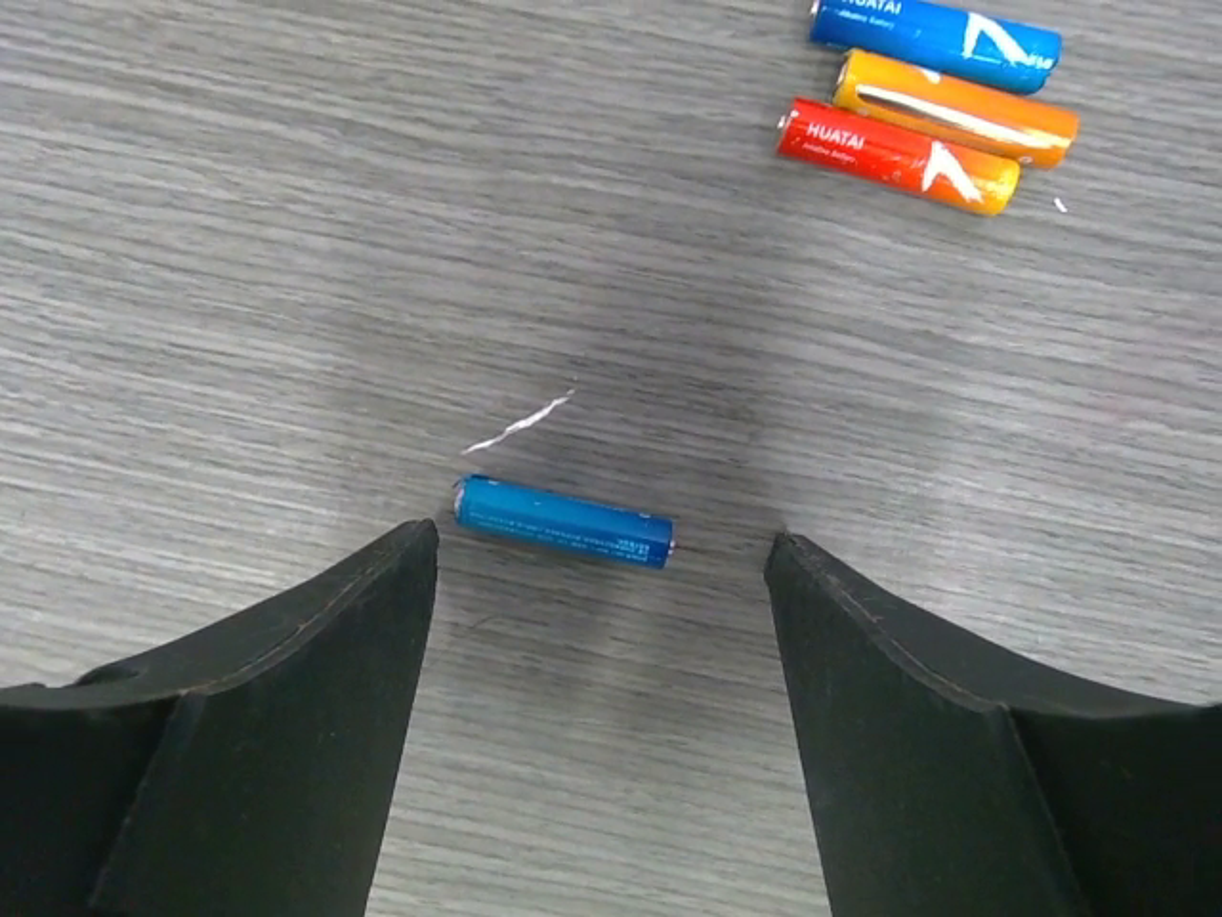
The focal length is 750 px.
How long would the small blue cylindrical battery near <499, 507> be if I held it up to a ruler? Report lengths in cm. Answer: close to 4.3 cm
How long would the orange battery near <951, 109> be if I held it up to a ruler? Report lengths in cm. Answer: close to 4.2 cm
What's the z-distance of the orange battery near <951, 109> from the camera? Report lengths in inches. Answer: Approximately 5.2 in.
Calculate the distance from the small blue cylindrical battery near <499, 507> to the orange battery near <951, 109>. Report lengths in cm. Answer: The distance is about 11.0 cm.
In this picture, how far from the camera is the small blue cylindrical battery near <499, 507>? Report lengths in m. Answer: 0.146 m, roughly.
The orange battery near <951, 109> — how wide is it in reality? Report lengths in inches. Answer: Close to 0.4 in.
